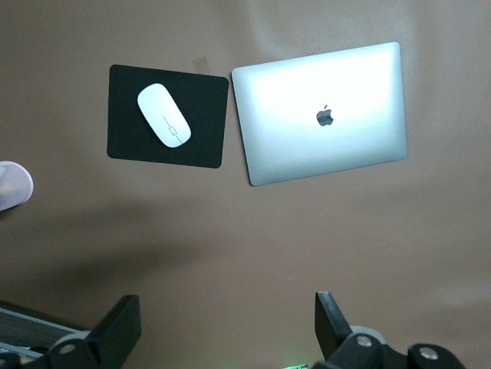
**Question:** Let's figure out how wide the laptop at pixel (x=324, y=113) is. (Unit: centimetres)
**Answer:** 21 centimetres

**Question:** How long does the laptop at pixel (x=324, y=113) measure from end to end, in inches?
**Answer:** 12 inches

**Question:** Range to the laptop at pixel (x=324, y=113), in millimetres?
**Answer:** 536 millimetres

